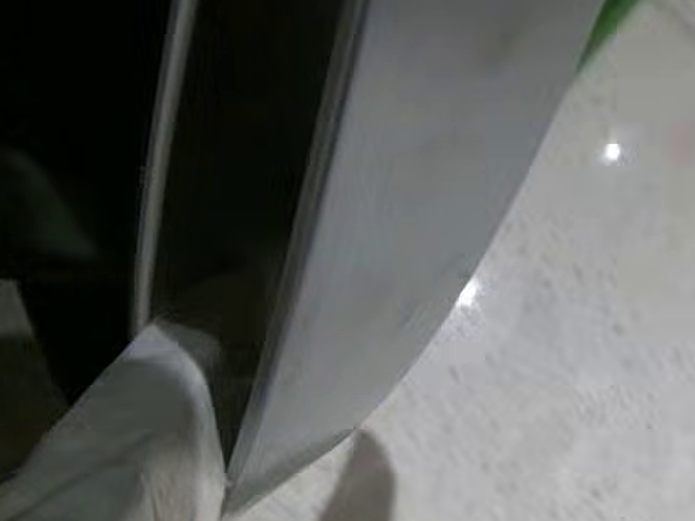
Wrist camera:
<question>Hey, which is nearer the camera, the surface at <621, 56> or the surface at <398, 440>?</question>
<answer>The surface at <398, 440></answer>
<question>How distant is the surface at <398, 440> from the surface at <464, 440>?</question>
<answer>0.9 in</answer>
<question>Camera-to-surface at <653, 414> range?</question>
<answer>12.1 in</answer>
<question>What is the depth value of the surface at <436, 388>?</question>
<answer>11.5 in</answer>
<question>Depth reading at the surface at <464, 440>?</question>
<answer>11.2 in</answer>
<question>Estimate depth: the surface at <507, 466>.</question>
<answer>11.1 in</answer>
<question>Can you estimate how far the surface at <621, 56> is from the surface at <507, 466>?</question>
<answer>8.5 in</answer>
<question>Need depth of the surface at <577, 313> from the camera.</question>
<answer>12.7 in</answer>
